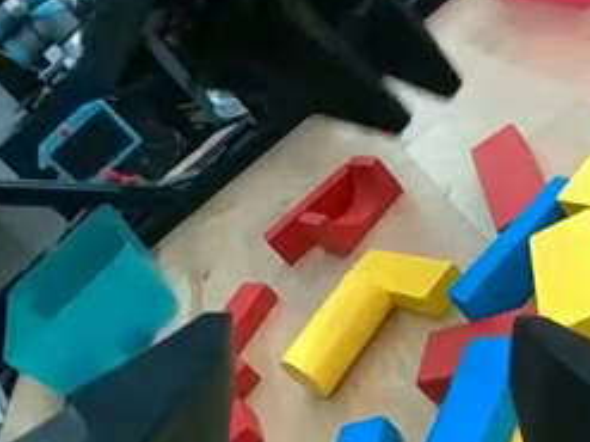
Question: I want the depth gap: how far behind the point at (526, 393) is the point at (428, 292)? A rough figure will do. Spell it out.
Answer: two hundred seventy-five millimetres

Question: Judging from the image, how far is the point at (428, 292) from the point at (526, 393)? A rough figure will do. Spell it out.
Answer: two hundred seventy-seven millimetres

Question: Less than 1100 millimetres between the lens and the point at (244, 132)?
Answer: yes

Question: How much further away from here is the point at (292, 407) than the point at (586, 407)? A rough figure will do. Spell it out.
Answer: three hundred twenty-three millimetres

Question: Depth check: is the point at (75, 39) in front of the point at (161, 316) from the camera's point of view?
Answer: no

